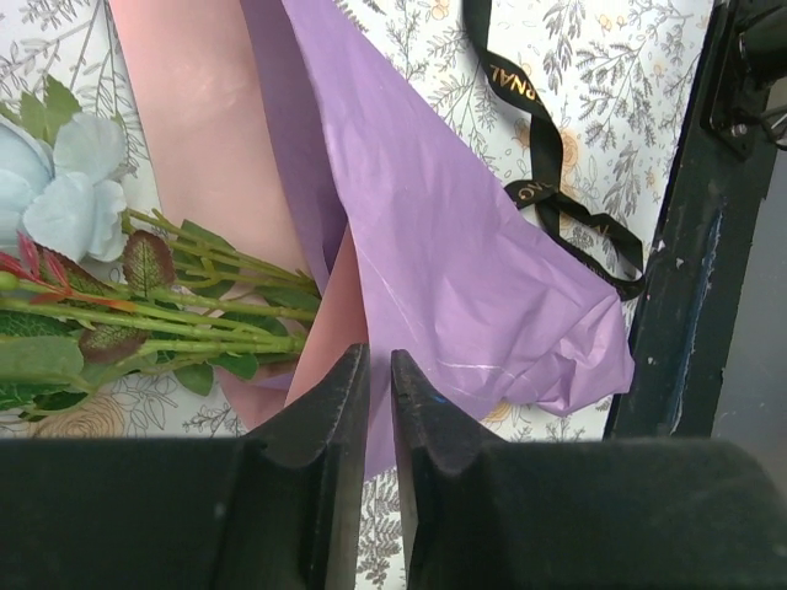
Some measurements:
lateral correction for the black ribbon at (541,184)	right
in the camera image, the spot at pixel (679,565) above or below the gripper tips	below
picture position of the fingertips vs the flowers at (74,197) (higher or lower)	lower
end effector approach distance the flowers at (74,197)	5.1 centimeters
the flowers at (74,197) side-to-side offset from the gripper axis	left by 10.6 centimeters
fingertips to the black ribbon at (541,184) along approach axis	18.6 centimeters
